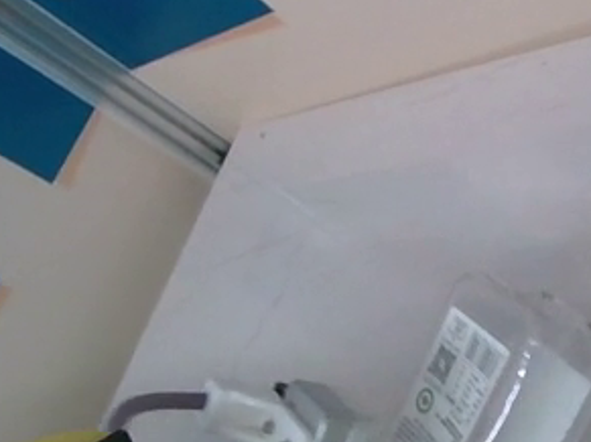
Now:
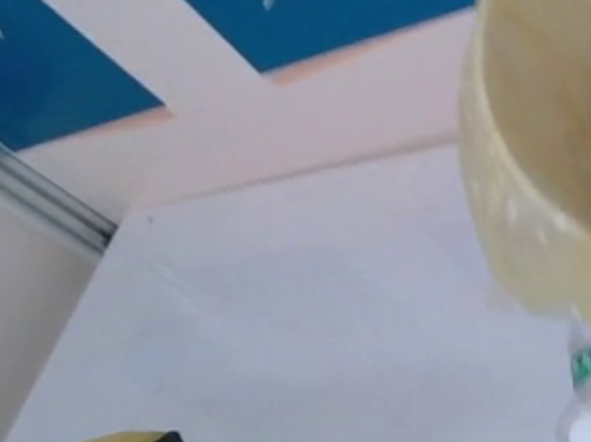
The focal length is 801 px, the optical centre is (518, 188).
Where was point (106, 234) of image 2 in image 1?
[220, 152]
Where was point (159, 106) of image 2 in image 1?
[268, 13]
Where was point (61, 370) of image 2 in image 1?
[184, 283]
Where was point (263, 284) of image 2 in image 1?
[377, 194]
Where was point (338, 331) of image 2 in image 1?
[457, 238]
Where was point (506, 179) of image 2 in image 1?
out of view
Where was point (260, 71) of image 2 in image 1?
out of view
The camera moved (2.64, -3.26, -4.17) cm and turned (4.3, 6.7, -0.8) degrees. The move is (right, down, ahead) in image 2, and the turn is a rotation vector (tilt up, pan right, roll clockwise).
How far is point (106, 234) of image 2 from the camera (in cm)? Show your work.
Match in image 1: (220, 152)
Lens distortion: small
With the camera's turn undone = (220, 152) rotated by (-4.3, -6.7, 0.8) degrees = (108, 207)
Disparity in y = 207 - 234 = -27 px
Pixels from centre = 207 - 188 = 19 px
Depth = (focal length × move down - pixels from centre × move ahead) / disparity = (801 × (-3.26) - 19 × (-4.17)) / (-27) = (-2611.26 - (-79.23)) / (-27) = -2532.03 / (-27) = 93.8 cm
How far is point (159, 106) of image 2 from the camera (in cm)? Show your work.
Match in image 1: (268, 13)
Lens distortion: small
With the camera's turn undone = (268, 13) rotated by (-4.3, -6.7, 0.8) degrees = (167, 65)
Disparity in y = 65 - 106 = -41 px
Pixels from centre = 65 - 188 = -123 px
Depth = (focal length × move down - pixels from centre × move ahead) / disparity = (801 × (-3.26) - (-123) × (-4.17)) / (-41) = (-2611.26 - 512.91) / (-41) = -3124.17 / (-41) = 76.2 cm
